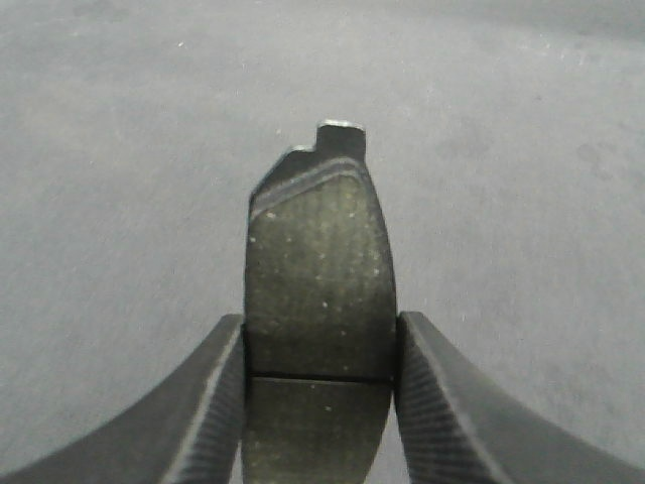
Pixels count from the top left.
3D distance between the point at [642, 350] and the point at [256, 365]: 31.2cm
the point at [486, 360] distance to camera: 31.9cm
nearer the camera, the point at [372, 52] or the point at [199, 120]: The point at [199, 120]
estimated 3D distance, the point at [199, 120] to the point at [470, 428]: 44.0cm
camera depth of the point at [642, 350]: 32.5cm
